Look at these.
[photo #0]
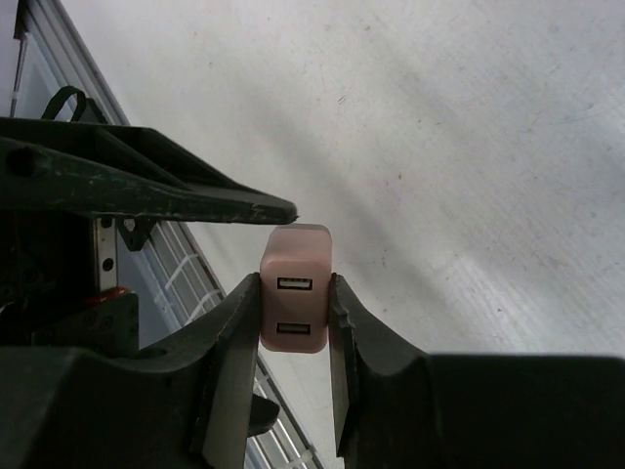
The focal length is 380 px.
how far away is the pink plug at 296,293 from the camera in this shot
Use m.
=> 0.14
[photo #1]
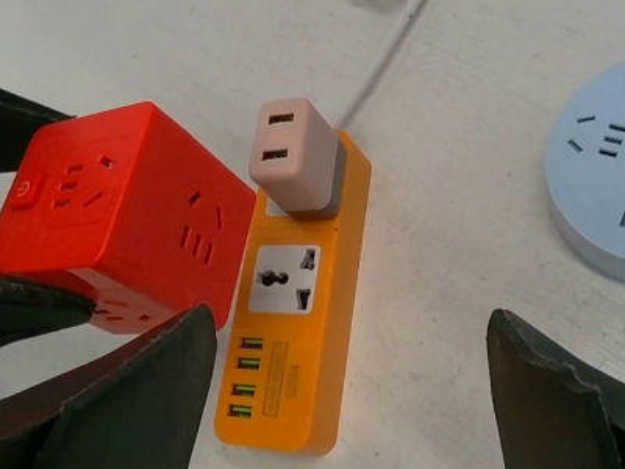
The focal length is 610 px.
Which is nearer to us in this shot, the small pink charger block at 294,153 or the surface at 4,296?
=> surface at 4,296
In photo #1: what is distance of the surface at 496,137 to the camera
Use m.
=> 0.31
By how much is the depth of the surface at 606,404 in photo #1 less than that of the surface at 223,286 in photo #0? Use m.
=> 0.28
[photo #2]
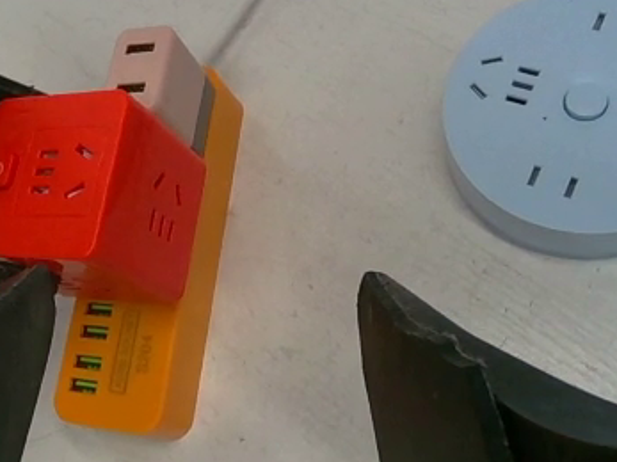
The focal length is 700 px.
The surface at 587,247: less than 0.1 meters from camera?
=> No
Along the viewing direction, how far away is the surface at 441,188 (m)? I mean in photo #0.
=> 0.22
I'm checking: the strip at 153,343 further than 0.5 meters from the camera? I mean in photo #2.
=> No
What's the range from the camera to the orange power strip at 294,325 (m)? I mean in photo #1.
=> 0.28
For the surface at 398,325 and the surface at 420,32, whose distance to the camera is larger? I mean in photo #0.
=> surface at 398,325
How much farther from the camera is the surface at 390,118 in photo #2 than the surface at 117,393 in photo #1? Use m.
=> 0.21
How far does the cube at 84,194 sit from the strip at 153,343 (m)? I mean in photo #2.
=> 0.08
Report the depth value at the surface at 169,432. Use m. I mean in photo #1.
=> 0.12
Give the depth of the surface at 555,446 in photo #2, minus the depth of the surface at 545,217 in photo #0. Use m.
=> -0.13
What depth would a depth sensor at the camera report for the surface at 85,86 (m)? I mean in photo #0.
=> 0.47
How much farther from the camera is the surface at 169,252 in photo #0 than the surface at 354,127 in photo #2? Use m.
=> 0.10
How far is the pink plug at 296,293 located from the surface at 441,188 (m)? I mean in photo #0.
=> 0.13
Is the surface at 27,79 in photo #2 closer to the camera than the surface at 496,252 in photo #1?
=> No
